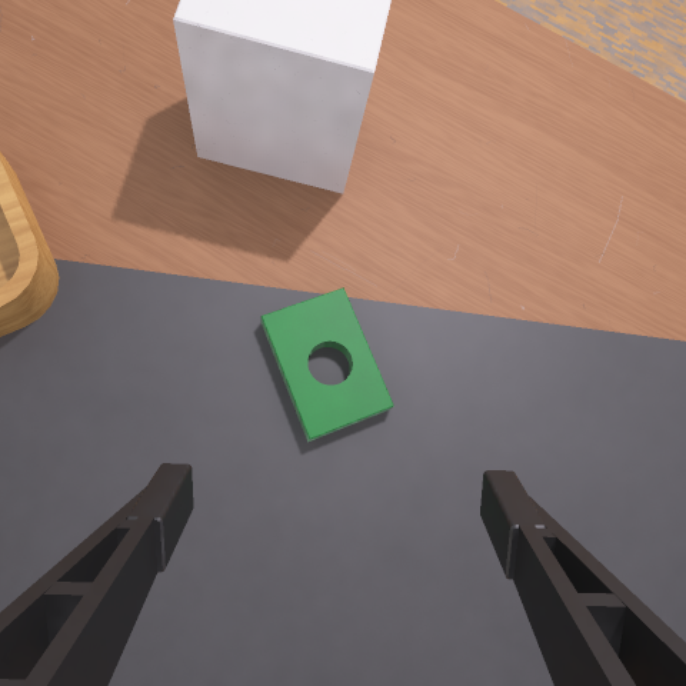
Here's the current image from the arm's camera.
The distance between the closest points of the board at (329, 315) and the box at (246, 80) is 5.6 centimetres.
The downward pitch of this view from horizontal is 73 degrees.
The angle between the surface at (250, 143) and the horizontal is 90 degrees.
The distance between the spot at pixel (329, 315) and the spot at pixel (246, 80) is 10.7 centimetres.
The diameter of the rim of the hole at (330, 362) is 2.1 centimetres.
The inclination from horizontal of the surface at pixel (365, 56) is 0 degrees.
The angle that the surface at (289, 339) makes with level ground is 0 degrees.
